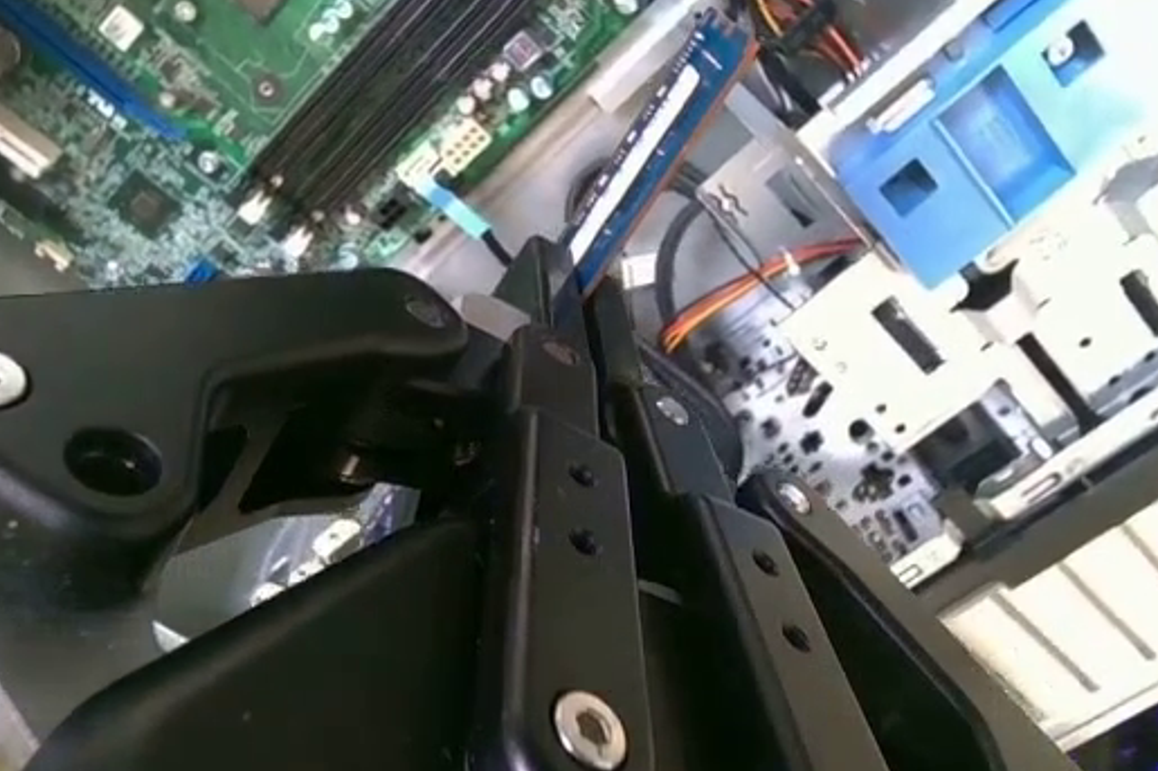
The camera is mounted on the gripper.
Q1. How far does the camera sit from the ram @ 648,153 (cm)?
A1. Maybe 14.8 cm.

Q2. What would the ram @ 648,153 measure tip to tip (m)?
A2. 0.047 m end to end.

